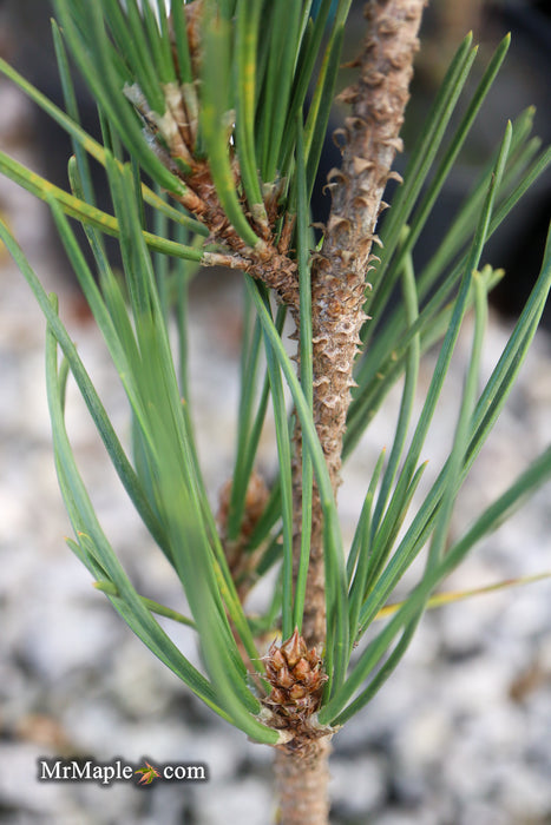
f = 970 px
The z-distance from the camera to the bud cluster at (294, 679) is 141 mm.
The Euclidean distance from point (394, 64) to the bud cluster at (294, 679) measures 86 mm.
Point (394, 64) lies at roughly 124 mm from the camera.
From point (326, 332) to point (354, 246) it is 13 mm.
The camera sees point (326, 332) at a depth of 139 mm.
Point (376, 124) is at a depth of 126 mm.
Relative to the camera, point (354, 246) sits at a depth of 133 mm.
